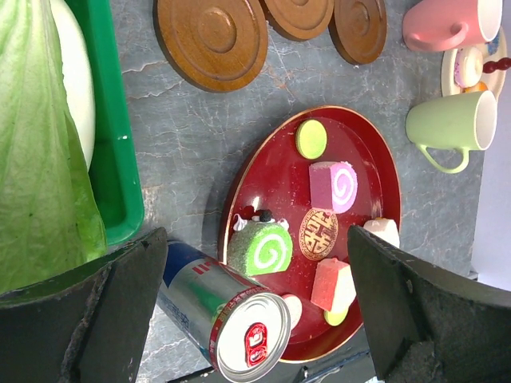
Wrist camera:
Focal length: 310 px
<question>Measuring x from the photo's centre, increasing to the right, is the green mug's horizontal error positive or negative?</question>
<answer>positive</answer>
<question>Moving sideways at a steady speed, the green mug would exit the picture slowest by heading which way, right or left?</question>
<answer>left</answer>
